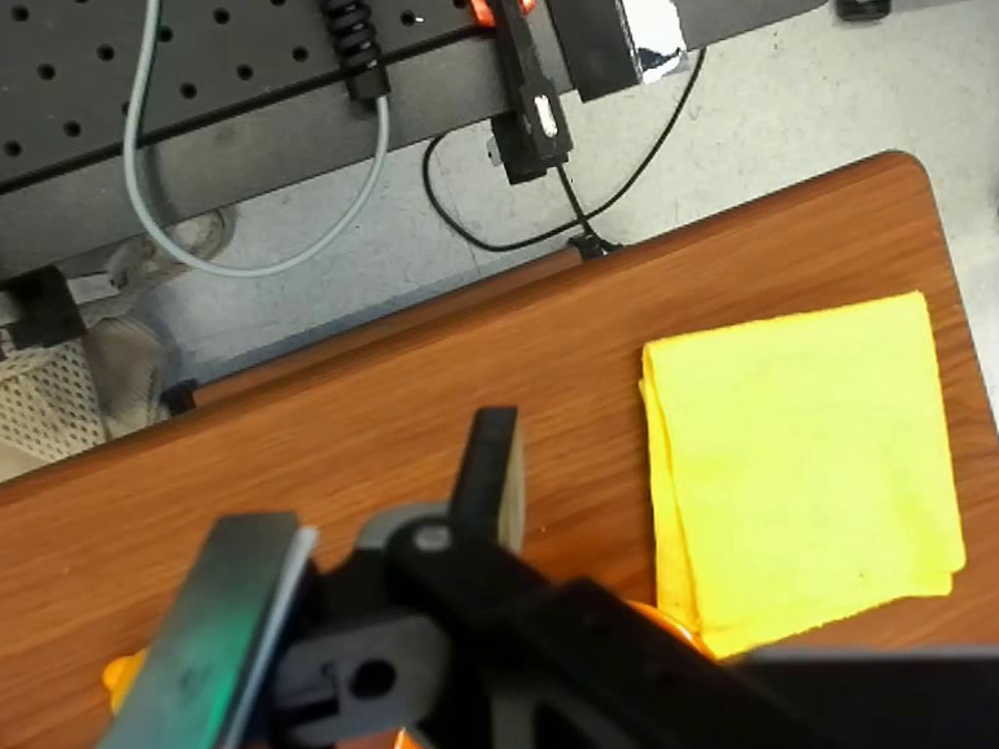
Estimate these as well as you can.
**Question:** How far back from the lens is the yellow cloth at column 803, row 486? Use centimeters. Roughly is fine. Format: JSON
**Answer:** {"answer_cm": 46}

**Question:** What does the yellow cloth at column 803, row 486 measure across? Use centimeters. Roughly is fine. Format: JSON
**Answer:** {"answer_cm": 15}

